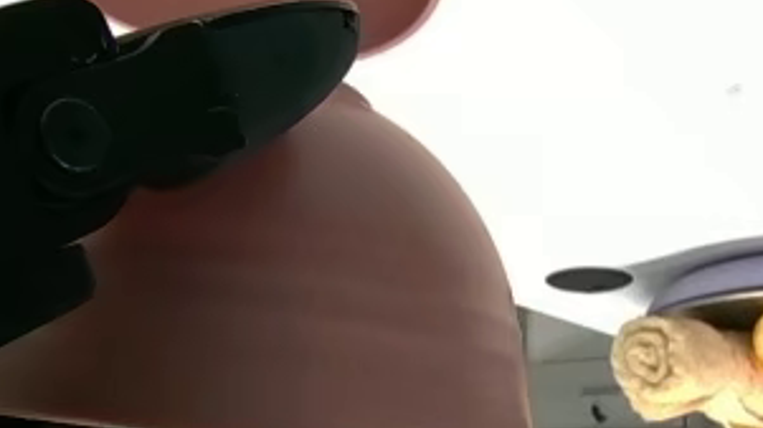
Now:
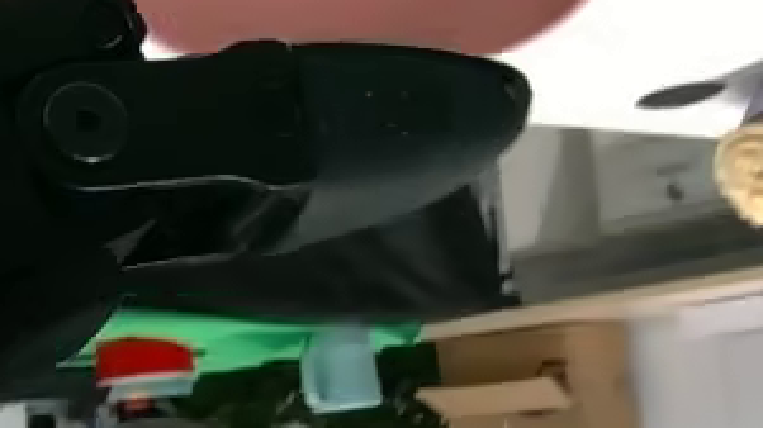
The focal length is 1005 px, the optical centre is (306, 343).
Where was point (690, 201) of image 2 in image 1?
[612, 425]
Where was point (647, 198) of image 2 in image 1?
[571, 416]
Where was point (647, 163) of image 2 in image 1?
[574, 381]
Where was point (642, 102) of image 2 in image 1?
[553, 279]
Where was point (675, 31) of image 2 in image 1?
[583, 204]
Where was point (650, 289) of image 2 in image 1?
out of view
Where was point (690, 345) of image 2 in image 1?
out of view
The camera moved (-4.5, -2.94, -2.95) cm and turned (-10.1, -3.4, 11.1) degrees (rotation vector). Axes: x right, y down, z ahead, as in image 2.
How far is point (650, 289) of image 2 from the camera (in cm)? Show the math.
Match in image 1: out of view, so can't triangulate
Depth by eye ≈ 181.7 cm
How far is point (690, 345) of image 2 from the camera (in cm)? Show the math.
Match in image 1: out of view, so can't triangulate
Depth by eye ≈ 217.9 cm
